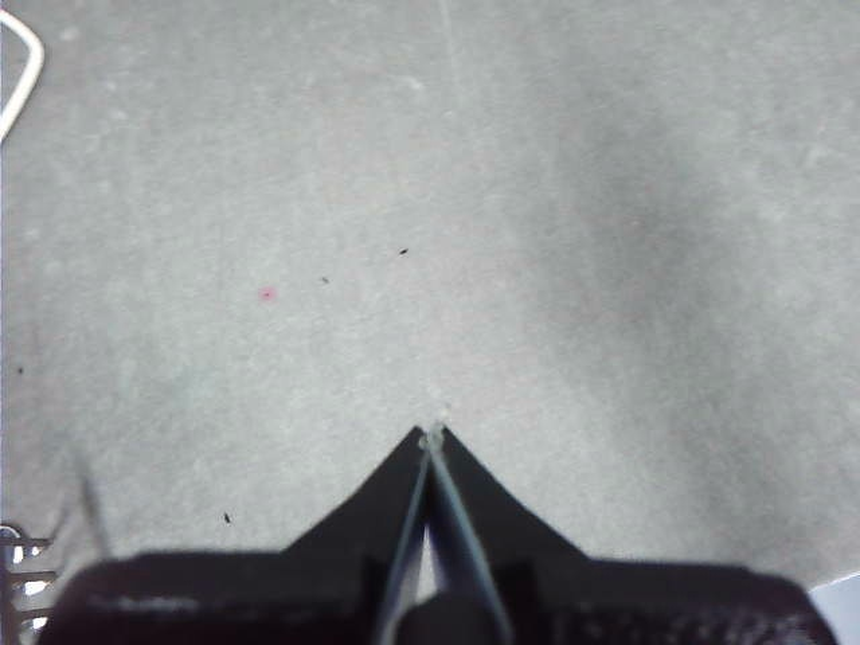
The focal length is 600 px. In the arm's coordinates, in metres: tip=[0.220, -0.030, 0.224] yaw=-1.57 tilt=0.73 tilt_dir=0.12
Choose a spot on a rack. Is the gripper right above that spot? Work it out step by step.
Rack: at (20, 570)
Spot straight below the gripper: (476, 500)
Offset right in the picture ≈ -0.251 m
Offset up in the picture ≈ -0.038 m
Picture right, in the arm's axes = (cos(yaw), sin(yaw)) = (cos(-1.57), sin(-1.57)) = (0.001, -1.000)
Picture up, in the arm's axes = (-sin(yaw), cos(yaw)) = (1.000, 0.001)
Move = offset right × picture right + offset up × picture up = -0.251 × (0.001, -1.000) + (-0.038) × (1.000, 0.001) = (-0.038, 0.251) m
Target = tip + move = (0.220, -0.030) + (-0.038, 0.251) = (0.182, 0.221) m
Length of the move = √((-0.038)² + 0.251²) = 0.254 m
Lined up (within 0.02 m)? 0.254 ≥ 0.02, so no
